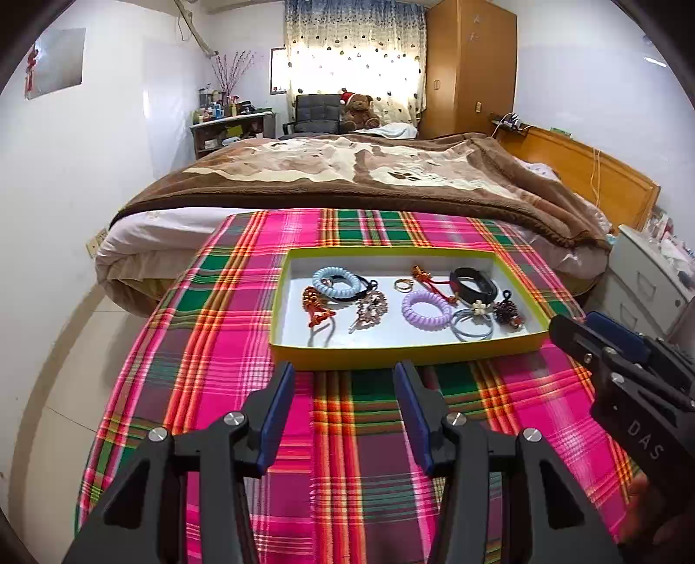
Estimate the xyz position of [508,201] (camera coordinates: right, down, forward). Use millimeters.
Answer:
(457, -269, 600)

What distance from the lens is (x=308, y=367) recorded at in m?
0.216

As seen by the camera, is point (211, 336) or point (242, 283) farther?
point (242, 283)

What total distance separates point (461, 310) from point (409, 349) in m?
0.110

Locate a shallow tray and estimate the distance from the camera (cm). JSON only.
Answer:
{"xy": [403, 349], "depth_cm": 20.4}

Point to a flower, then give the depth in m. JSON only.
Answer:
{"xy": [471, 326], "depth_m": 0.262}

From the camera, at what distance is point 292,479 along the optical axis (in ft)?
0.493

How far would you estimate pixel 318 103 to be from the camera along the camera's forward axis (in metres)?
2.004

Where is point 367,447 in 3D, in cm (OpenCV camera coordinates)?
(1.8, 10.8, 17.1)

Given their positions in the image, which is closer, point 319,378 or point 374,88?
point 319,378

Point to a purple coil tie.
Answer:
[428, 309]

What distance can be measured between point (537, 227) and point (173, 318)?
843 mm

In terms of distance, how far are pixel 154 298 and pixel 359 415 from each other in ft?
2.278

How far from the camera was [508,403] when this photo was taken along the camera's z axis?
0.193 metres

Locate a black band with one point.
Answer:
(473,286)

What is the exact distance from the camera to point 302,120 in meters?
2.097

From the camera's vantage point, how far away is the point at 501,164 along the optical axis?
1.143 m

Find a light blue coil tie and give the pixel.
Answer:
(336,282)

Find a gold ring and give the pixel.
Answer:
(402, 284)

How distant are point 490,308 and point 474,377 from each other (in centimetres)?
10.6

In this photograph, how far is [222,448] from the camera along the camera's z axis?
0.200ft

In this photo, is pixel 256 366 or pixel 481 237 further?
pixel 481 237

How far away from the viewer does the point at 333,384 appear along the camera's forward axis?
0.212 meters
